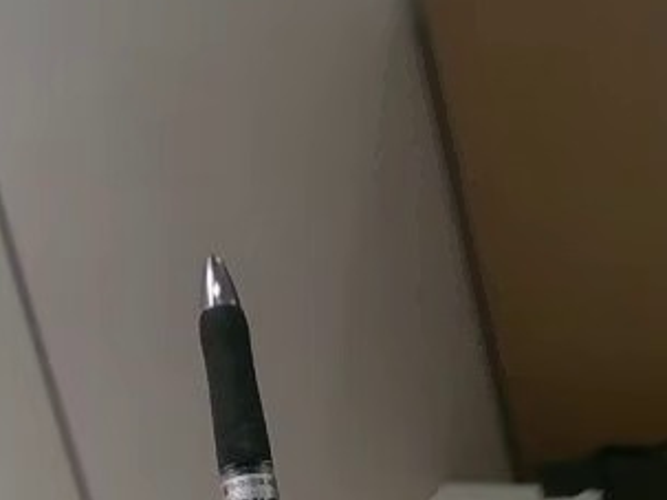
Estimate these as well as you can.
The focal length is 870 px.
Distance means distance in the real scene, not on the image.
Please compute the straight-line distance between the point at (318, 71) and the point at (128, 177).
9.1in

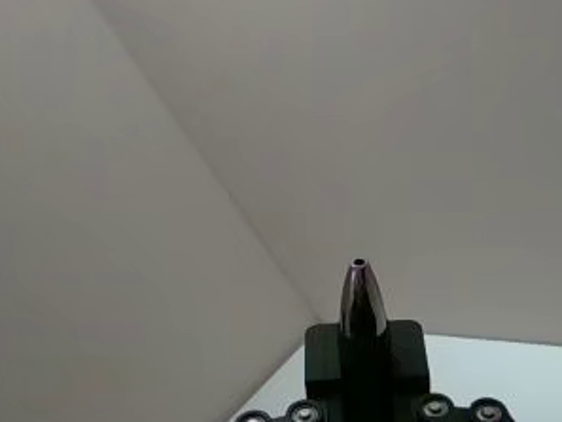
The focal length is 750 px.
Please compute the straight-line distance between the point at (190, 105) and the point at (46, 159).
7.4in

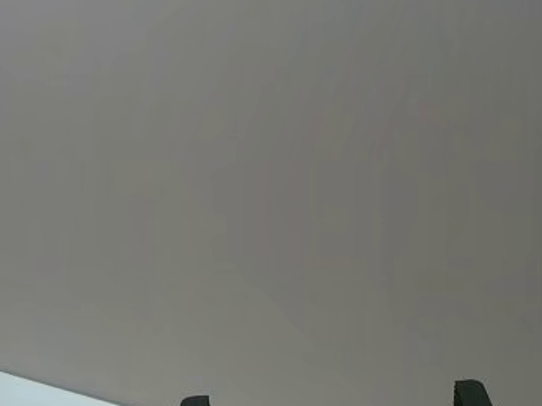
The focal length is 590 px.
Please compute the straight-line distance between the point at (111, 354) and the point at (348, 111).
14.1in

